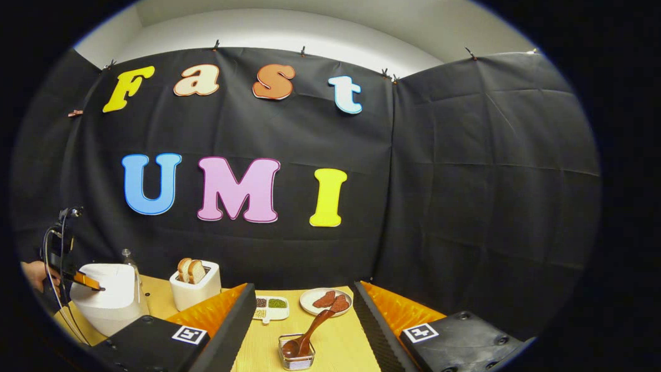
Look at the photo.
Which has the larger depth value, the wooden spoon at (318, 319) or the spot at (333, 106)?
The spot at (333, 106).

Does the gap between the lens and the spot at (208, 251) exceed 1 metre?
No.

